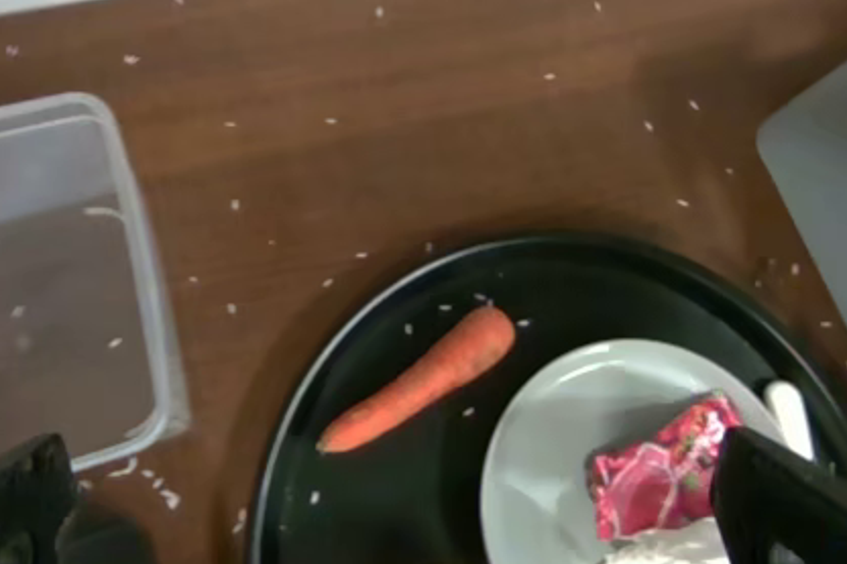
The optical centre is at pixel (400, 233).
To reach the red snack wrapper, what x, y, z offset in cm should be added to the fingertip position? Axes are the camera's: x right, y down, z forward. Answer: (13.5, 9.8, 25.9)
